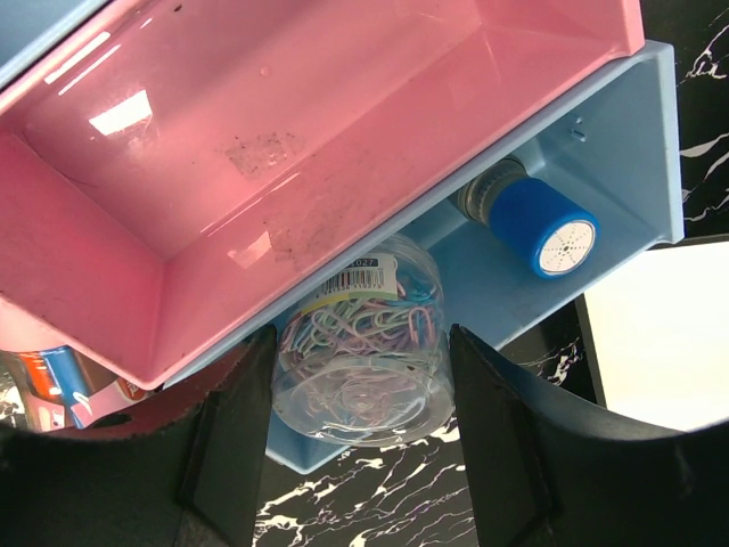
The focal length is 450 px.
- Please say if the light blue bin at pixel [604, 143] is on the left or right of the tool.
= right
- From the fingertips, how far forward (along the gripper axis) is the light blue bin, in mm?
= 56
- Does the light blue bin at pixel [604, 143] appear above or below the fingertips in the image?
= above
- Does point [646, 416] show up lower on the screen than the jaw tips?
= yes
